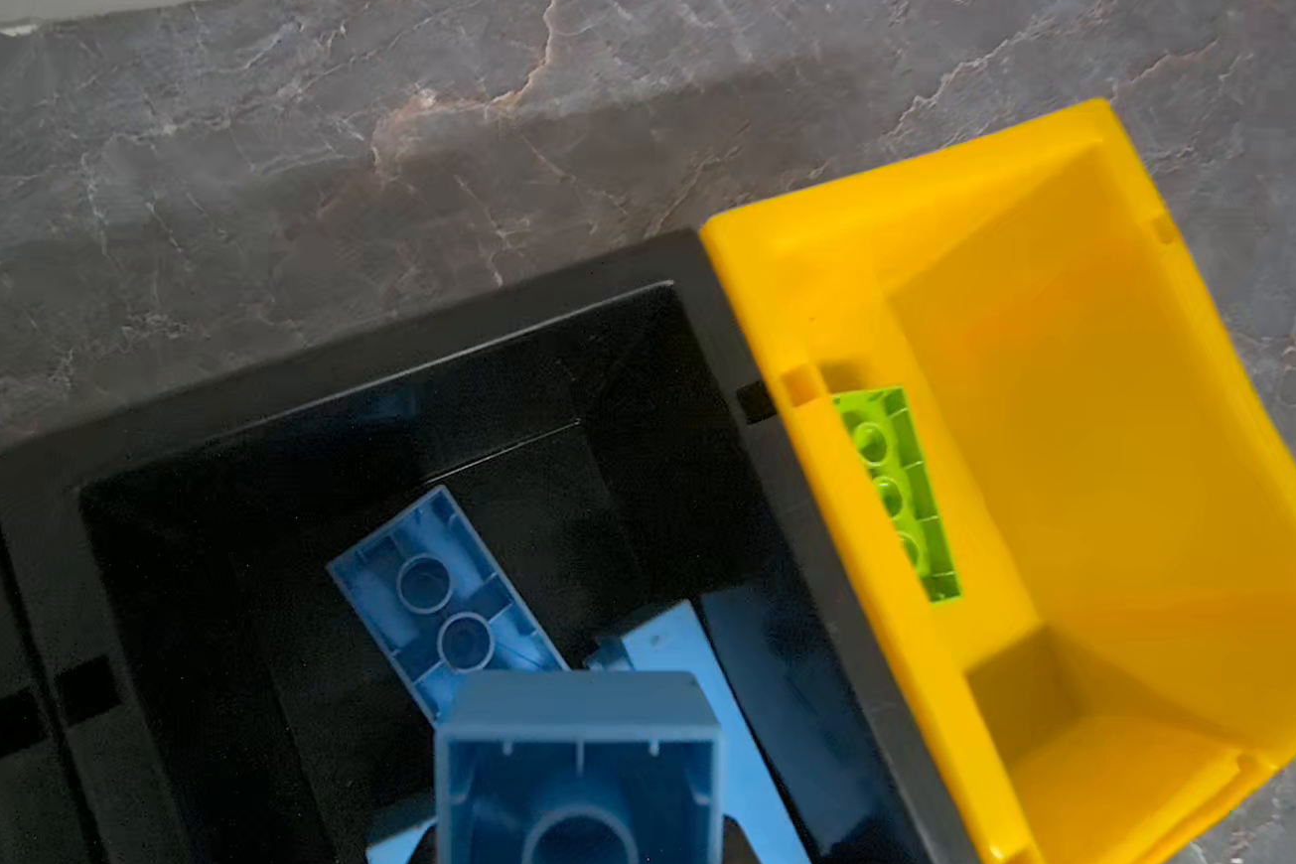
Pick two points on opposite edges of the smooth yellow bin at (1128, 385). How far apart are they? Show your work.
Actual size ≈ 17.7 cm
Opposite edges: (926, 156), (1216, 823)
Apparent size = √((1216 − 926)² + (823 − 156)²) = 727 px
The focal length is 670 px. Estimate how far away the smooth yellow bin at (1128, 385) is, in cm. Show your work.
Depth = focal length × actual size ÷ apparent size = 670 × 17.7 ÷ 727 = 16.3 cm
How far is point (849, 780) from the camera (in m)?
0.127
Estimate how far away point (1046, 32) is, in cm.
28.6
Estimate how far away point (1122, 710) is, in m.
0.206
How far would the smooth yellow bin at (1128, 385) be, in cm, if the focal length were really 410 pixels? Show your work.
Depth = focal length × actual size ÷ apparent size = 410 × 17.7 ÷ 727 = 10.0 cm
